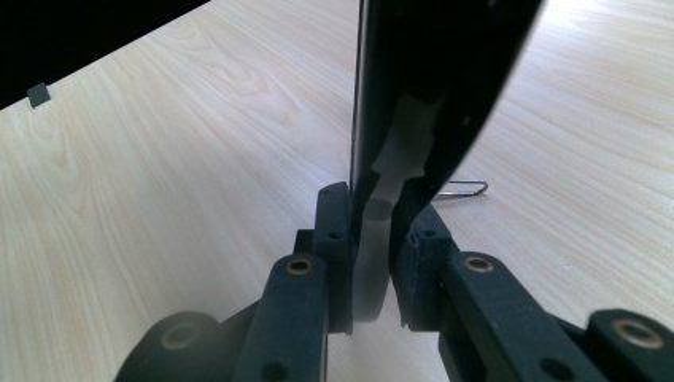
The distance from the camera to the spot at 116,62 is 16.2 inches.
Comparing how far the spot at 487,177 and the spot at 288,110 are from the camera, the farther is the spot at 288,110.
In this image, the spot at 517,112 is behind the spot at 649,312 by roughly 3.4 inches.
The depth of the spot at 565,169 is 8.5 inches.
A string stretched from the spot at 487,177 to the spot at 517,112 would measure 2.6 inches.
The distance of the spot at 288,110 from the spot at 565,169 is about 8.2 inches.
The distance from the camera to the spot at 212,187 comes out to 10.3 inches.
